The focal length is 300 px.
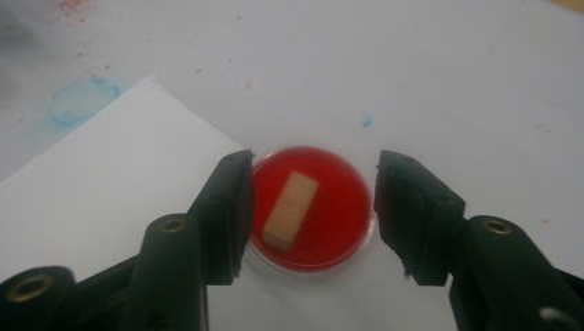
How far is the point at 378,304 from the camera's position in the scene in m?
0.162

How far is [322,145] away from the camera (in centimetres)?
21.1

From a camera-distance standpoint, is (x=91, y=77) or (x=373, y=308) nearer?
(x=373, y=308)

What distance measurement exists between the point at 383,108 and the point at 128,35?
22.4cm

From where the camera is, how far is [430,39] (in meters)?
0.276

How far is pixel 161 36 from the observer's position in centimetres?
25.8

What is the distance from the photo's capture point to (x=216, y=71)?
0.790 ft

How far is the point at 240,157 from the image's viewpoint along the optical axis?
96 millimetres

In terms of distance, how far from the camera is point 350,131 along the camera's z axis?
21.8cm

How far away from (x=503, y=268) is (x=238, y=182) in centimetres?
6.3

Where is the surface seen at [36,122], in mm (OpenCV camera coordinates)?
(-178, -30, 208)

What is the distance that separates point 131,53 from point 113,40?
2.4cm

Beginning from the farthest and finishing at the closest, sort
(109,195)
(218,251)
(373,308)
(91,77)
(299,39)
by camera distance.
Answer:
(299,39)
(91,77)
(109,195)
(373,308)
(218,251)

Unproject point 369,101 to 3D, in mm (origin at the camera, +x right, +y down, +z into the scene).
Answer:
(61, -50, 234)

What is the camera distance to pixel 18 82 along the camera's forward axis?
0.737 feet

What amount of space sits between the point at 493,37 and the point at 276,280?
0.976 ft

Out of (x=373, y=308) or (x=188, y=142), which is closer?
(x=373, y=308)

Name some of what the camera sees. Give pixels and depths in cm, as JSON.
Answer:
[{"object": "small tan wooden block", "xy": [291, 208], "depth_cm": 14.8}]
